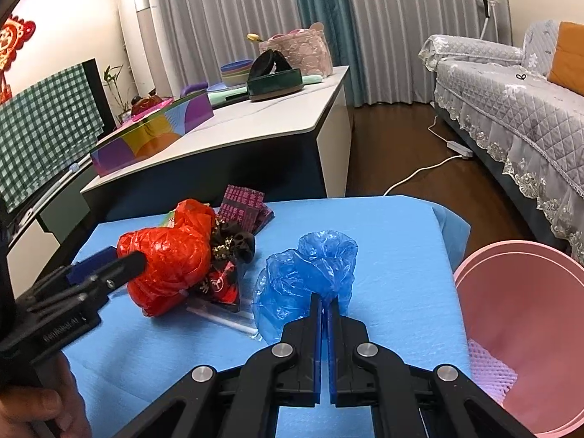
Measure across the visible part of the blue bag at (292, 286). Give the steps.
Physical span ≈ 6.4 cm
Endpoints: (252, 302), (355, 263)
Span in pixels = √((355 - 252)² + (302 - 263)²) = 110 px
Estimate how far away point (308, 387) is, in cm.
6.8
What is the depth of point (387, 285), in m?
0.225
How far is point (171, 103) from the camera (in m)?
0.408
